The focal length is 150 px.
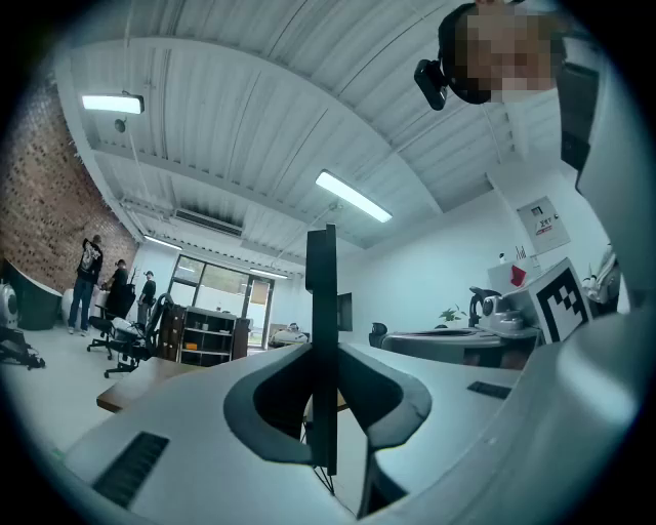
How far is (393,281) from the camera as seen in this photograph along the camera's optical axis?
258.5 cm

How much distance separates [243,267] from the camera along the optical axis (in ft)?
15.544

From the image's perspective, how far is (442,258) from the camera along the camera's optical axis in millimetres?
2024

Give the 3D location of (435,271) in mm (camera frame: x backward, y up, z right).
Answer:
(-2064, -175, 1598)

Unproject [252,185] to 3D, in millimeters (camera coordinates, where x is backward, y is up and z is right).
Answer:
(-2118, 1155, -1180)

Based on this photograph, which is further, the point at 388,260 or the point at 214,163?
the point at 388,260

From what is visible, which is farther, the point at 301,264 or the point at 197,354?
the point at 301,264

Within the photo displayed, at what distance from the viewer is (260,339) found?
464.0cm

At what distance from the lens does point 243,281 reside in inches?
187.35

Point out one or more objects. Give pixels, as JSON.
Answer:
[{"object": "handset", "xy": [322, 307]}]

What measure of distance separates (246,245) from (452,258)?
4281 mm

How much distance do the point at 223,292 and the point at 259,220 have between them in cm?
299.2

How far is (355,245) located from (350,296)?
1071 mm

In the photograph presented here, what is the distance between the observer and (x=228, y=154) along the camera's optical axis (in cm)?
160.8

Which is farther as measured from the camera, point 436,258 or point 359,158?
point 436,258

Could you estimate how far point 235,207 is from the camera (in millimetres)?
2579

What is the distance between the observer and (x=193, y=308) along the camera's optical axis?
1673 millimetres

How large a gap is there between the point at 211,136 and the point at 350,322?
3.553 metres
